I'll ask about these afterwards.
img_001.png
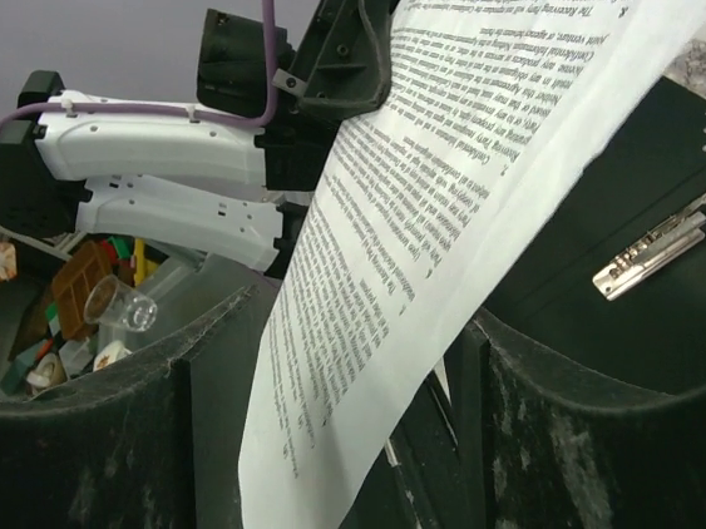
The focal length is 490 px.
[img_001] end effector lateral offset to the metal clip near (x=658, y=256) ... 27.3 cm to the right.
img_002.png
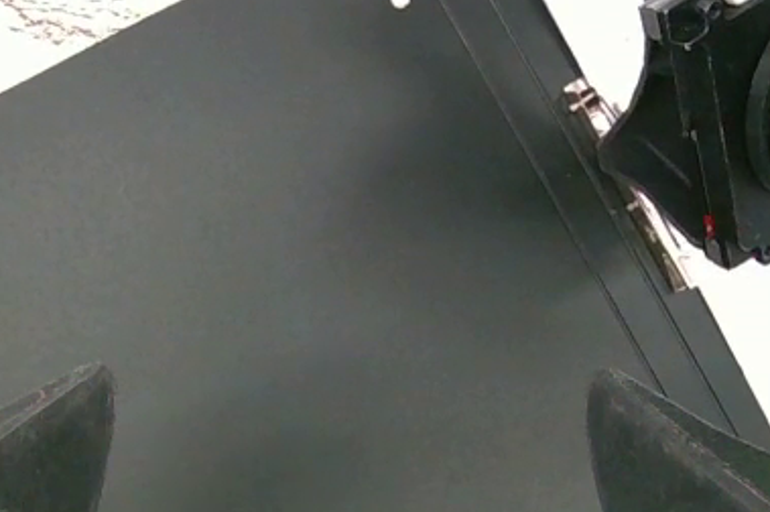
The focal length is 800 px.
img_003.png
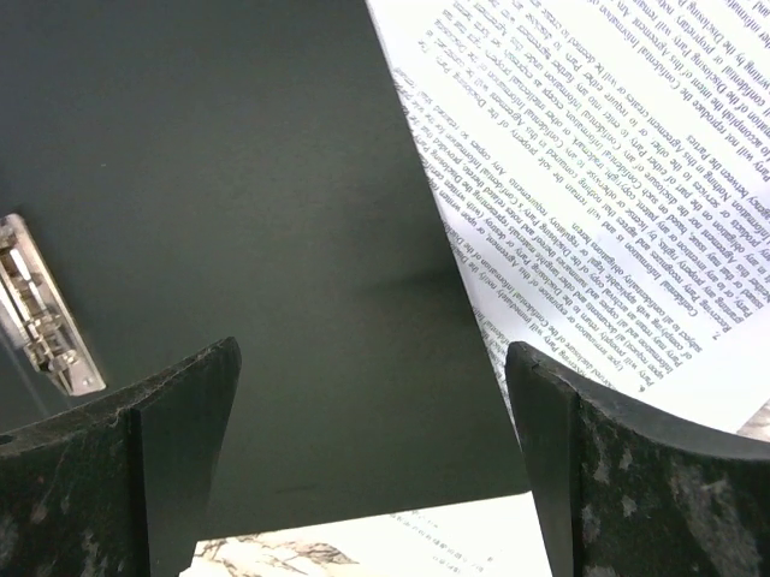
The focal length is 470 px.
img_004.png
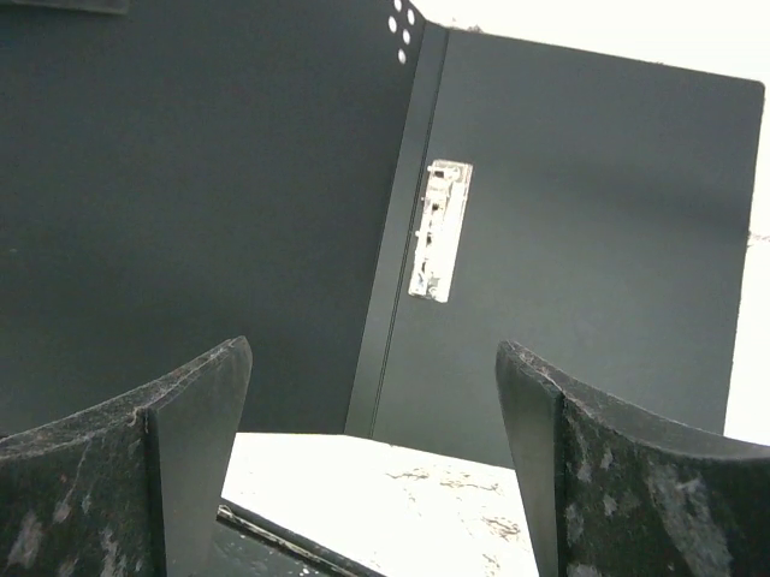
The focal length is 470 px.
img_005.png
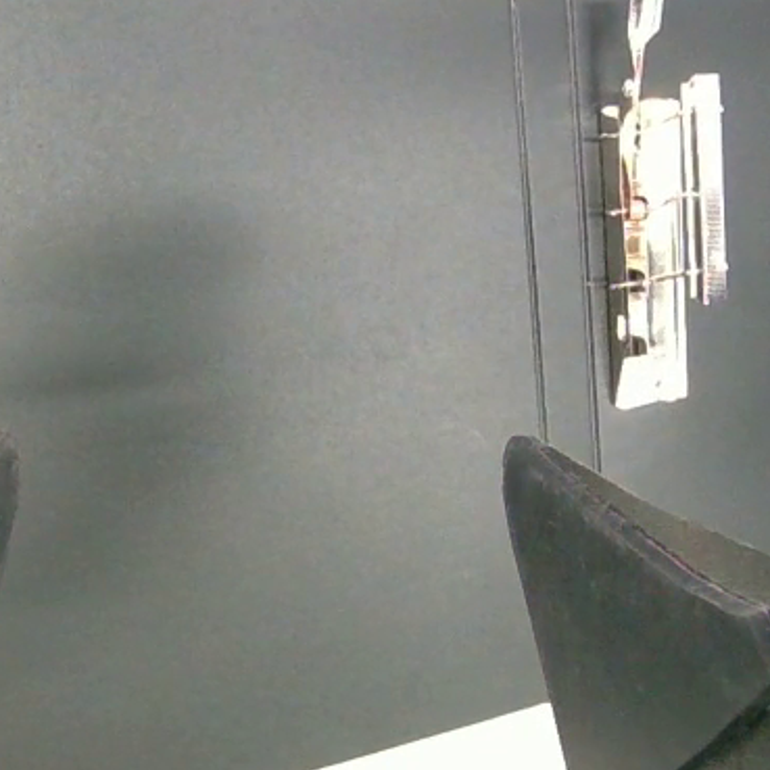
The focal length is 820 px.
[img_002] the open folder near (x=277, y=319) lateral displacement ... 3.5 cm to the left.
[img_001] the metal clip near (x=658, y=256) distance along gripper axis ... 18.8 cm.
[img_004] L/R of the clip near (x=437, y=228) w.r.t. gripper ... Right.
